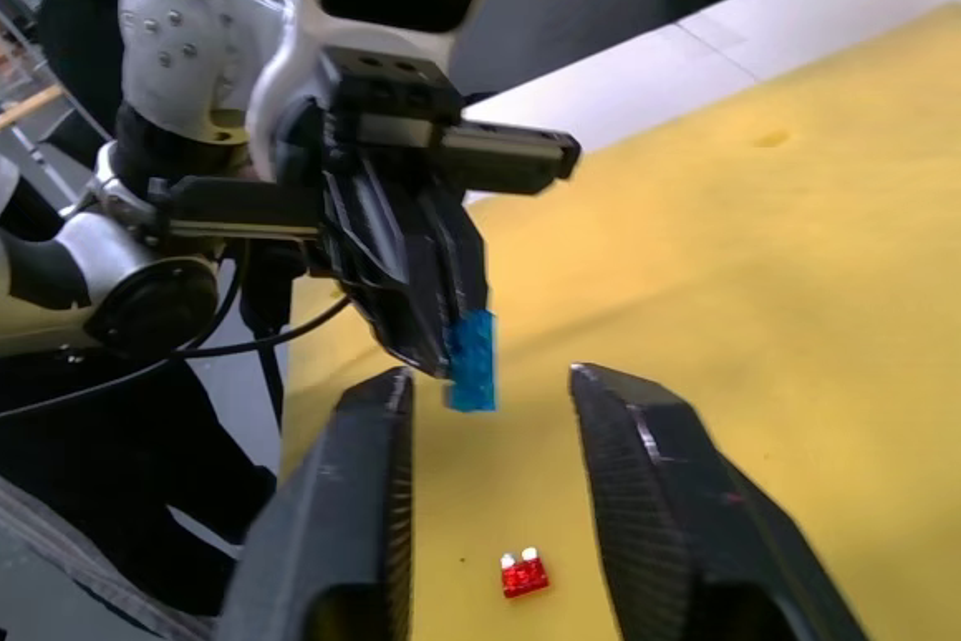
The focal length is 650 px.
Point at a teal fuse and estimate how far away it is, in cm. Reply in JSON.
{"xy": [469, 360], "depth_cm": 12.6}
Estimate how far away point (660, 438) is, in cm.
7.1
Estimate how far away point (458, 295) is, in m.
0.13
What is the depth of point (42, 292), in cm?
28.4
